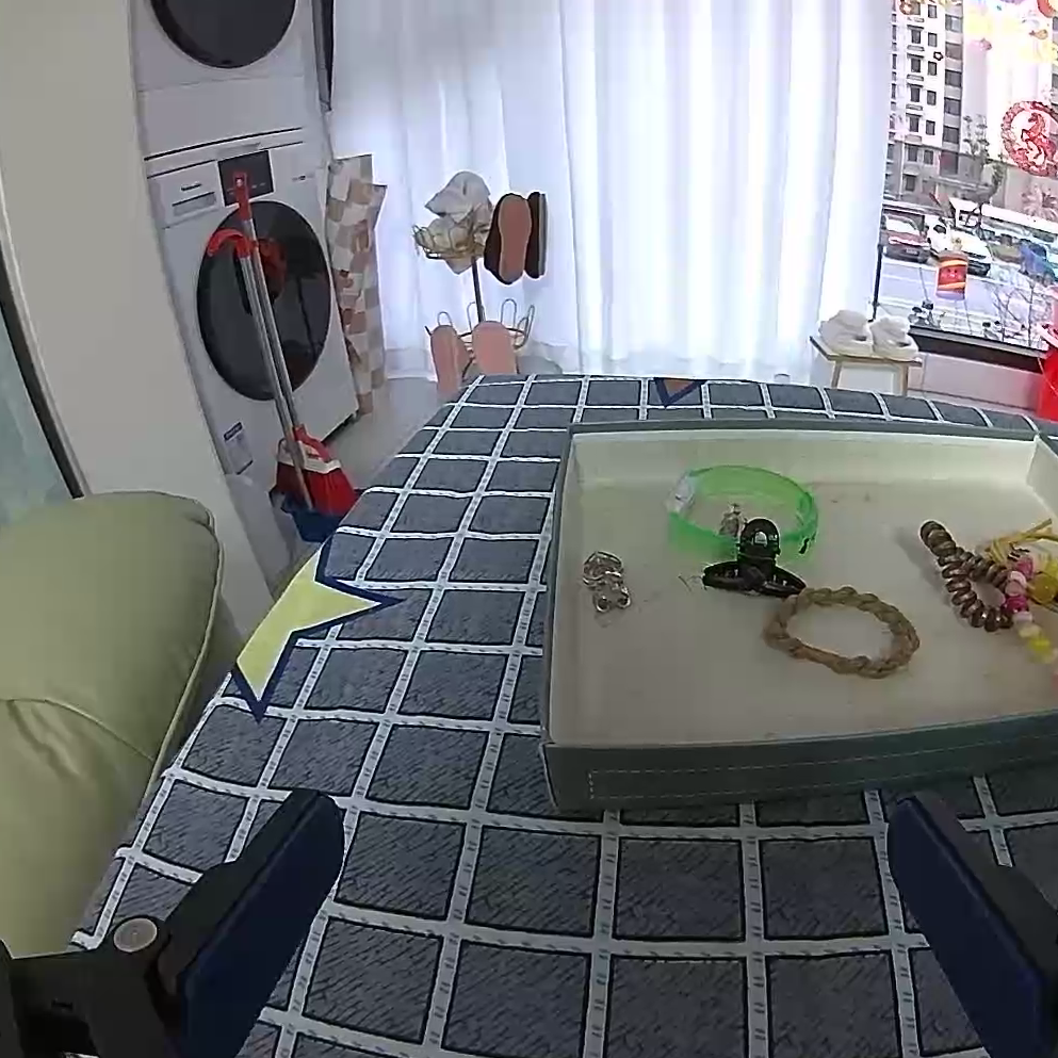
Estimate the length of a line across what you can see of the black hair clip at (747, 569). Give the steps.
True size ~ 3.1 cm
Edges: (712, 587), (778, 554)
Size in pixels = sqrt((778 - 712)**2 + (587 - 554)**2) = 74 px
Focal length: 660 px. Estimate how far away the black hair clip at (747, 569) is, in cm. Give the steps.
Depth = focal length * true size / size in pixels = 660 * 3.1 / 74 = 27.6 cm
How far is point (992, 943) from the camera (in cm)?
6.4
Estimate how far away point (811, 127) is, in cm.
131.3
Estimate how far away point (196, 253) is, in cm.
100.8
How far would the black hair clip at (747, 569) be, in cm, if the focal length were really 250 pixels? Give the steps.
Depth = focal length * true size / size in pixels = 250 * 3.1 / 74 = 10.5 cm
